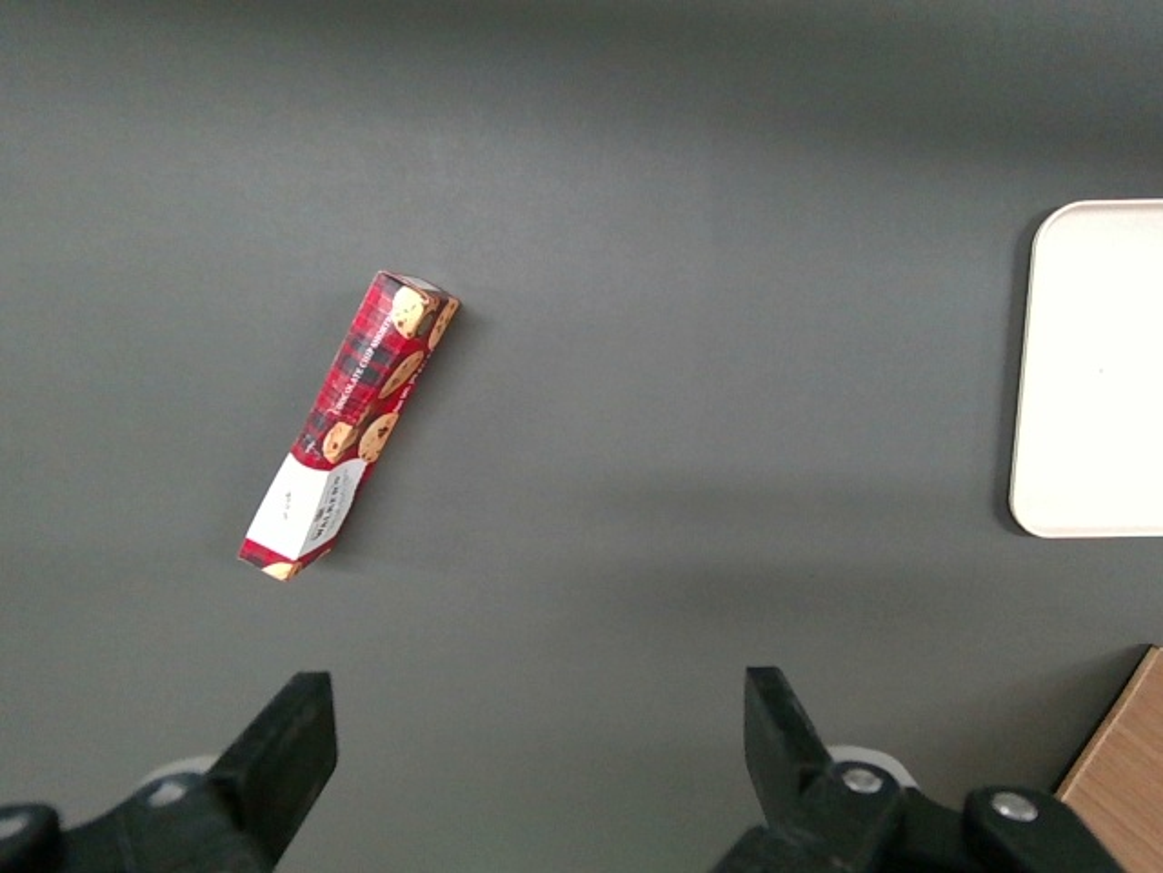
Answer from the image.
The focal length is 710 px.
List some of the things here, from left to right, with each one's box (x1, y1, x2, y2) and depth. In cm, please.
1. red cookie box: [240, 271, 460, 580], 45.7 cm
2. white tray: [1010, 200, 1163, 537], 56.4 cm

